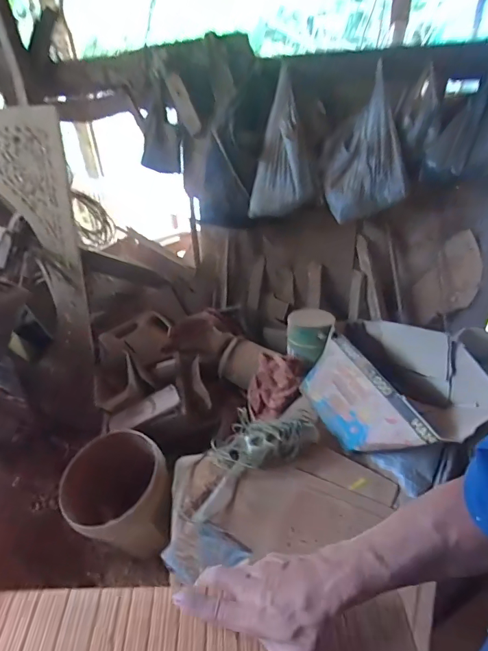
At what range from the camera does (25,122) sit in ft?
4.71

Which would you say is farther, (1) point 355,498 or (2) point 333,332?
(2) point 333,332

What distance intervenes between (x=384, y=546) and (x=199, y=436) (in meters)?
1.15

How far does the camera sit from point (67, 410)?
5.729 feet

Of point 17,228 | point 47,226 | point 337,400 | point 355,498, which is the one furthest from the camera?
point 17,228

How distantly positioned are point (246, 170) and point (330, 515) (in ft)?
3.55

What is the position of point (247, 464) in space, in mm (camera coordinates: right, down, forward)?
(11, 396, 1150)

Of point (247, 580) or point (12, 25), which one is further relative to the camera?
point (12, 25)

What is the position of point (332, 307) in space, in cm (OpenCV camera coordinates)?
(39.3, -8.1, 180.8)

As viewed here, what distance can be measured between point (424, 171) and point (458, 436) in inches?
32.23

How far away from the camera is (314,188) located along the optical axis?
1.40 m

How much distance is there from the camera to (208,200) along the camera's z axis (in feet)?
4.68

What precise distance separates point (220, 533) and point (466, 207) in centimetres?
127.9

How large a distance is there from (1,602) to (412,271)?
165.2cm

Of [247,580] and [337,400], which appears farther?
[337,400]

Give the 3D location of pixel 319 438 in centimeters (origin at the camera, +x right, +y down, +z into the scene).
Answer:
(21.6, 32.7, 116.7)

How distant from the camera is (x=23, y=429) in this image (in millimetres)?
1649

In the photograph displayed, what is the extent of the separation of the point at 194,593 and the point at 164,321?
1597 millimetres

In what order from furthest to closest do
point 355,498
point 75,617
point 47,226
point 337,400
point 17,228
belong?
point 17,228
point 47,226
point 337,400
point 355,498
point 75,617

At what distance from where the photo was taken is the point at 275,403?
1.39 m

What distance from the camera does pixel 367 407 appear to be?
1187 millimetres

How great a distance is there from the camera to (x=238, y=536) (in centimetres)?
102.4

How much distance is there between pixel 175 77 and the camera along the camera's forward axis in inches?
54.81
